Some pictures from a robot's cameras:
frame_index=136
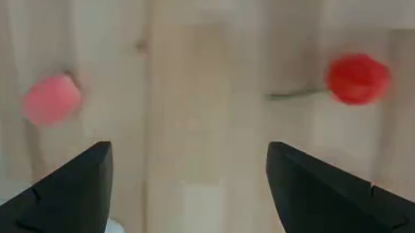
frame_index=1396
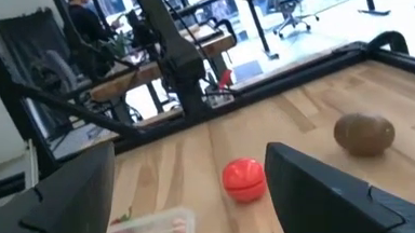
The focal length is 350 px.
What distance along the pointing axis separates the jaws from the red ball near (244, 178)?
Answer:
Roughly 27.1 centimetres
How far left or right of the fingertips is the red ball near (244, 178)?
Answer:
8.3 centimetres to the right
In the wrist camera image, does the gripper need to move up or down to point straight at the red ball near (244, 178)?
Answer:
Down
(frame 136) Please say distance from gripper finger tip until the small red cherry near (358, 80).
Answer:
Roughly 10.3 centimetres
